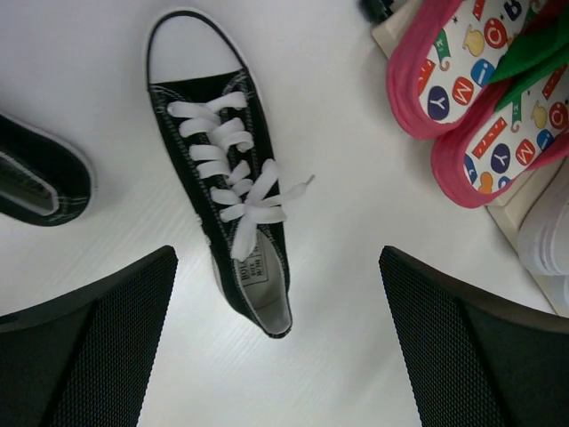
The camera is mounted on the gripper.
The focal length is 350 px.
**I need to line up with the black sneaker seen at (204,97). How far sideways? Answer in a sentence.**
The left/right displacement of the black sneaker seen at (204,97) relative to the tool tip is 2.1 in to the left.

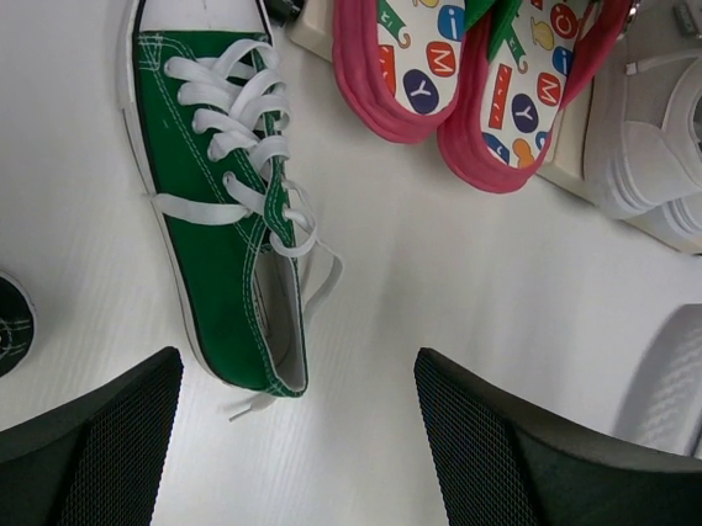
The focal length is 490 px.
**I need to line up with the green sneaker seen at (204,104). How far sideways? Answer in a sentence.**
The left/right displacement of the green sneaker seen at (204,104) relative to the tool tip is 2.0 in to the left.

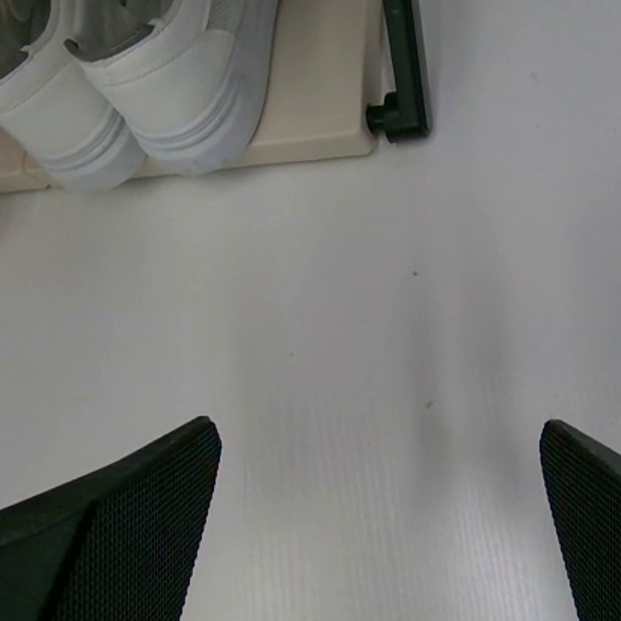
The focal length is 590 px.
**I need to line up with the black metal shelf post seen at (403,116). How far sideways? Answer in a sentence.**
The left/right displacement of the black metal shelf post seen at (403,116) relative to the tool tip is 0.4 in to the right.

